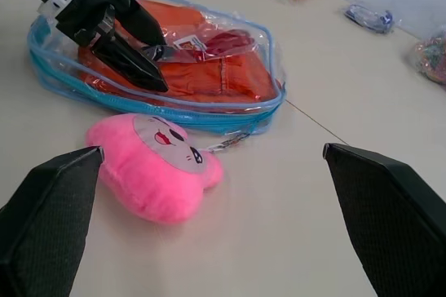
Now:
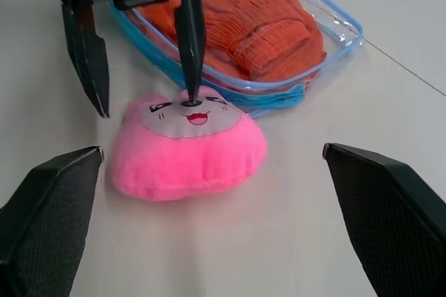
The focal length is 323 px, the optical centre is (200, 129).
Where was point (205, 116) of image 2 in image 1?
moved
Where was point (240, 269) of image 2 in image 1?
out of view
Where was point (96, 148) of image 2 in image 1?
on the gripper
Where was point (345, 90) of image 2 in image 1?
[268, 153]
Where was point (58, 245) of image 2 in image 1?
on the gripper
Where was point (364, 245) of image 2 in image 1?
on the gripper
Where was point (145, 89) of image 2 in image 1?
hidden
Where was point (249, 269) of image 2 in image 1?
out of view
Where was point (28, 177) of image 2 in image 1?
on the gripper
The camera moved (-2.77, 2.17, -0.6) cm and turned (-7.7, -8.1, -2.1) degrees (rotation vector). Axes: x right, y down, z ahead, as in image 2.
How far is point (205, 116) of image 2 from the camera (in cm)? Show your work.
In image 1: it moved, so can't triangulate
Depth: about 18.8 cm
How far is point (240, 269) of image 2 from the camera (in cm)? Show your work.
In image 1: out of view, so can't triangulate
Depth: about 18.9 cm
